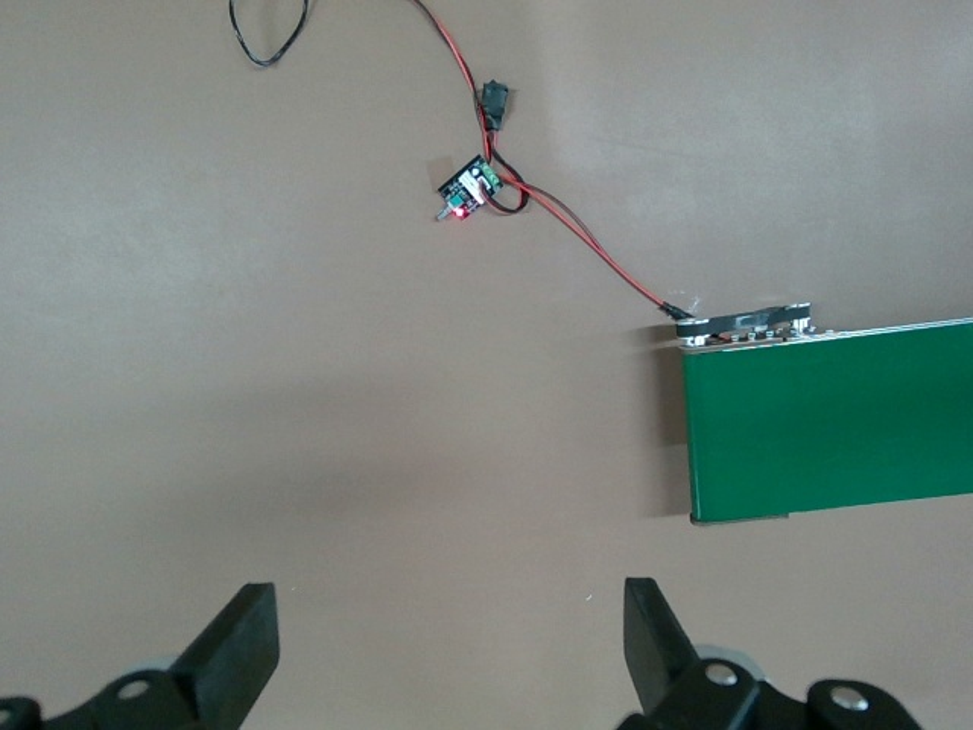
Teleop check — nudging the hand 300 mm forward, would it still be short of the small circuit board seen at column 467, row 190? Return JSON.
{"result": true}
